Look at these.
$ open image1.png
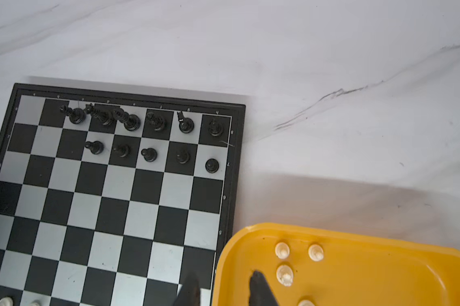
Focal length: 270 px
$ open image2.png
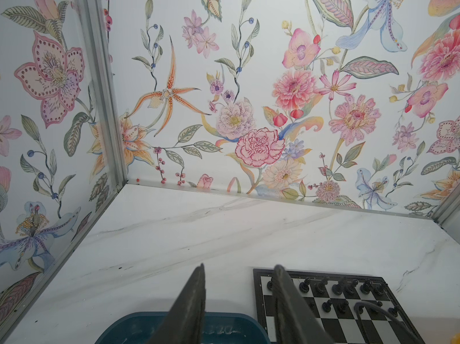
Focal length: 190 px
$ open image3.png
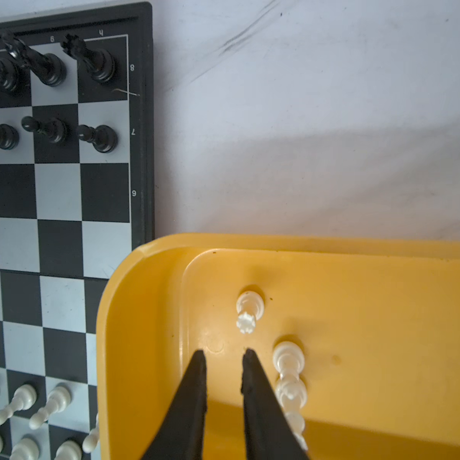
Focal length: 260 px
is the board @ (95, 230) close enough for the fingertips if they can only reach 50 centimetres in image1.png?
yes
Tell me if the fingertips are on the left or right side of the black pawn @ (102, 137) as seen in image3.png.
right
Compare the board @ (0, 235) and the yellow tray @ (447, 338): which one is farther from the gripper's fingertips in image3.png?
the board
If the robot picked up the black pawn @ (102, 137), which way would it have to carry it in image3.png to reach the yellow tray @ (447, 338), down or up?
down
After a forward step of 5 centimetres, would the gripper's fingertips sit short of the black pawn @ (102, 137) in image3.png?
yes
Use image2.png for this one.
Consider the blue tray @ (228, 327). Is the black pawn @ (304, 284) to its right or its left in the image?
right
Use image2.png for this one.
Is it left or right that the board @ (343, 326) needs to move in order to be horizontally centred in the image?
left
